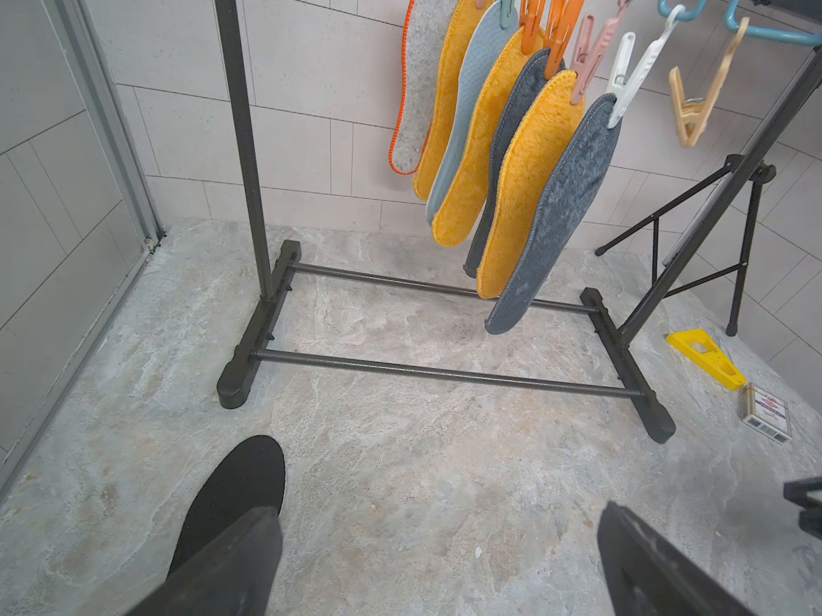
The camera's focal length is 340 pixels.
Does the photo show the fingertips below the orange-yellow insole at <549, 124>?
yes
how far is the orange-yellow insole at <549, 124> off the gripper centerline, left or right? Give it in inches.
3.8 inches to the right
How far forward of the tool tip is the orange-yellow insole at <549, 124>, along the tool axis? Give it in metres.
0.283 metres
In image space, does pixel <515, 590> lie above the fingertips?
no
